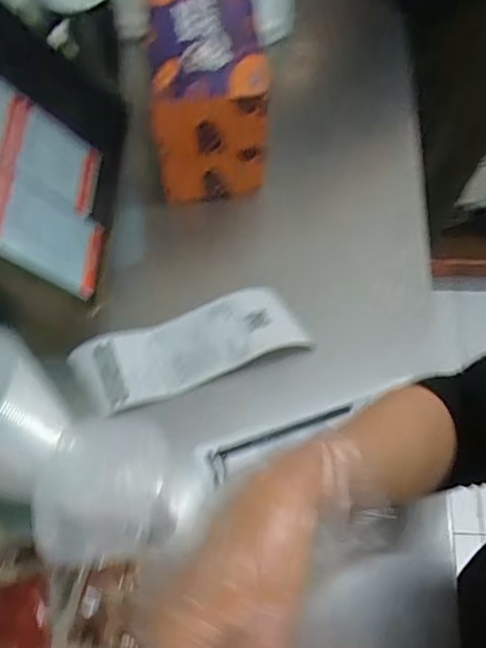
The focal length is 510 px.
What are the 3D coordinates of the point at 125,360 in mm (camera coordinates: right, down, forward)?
(-118, 47, 523)

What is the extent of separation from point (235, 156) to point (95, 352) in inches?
10.10

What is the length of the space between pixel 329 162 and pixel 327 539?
89.1cm

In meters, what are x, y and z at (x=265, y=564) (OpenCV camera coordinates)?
(0.011, 0.112, 0.214)

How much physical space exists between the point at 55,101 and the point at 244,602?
60.5 cm

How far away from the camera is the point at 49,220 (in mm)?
517

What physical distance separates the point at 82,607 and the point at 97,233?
34.9 centimetres

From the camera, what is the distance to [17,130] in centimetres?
52.7

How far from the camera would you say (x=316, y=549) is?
224mm

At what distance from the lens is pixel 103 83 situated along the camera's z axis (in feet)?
2.166

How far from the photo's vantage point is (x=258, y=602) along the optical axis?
0.663ft

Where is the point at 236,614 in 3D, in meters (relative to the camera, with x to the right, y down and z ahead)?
(-0.002, 0.127, 0.196)

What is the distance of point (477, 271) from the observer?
163.6cm

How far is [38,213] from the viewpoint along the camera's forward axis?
512 mm

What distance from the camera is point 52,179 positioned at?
53.6cm

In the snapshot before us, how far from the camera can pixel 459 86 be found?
1352 millimetres

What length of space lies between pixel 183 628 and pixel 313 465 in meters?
0.099
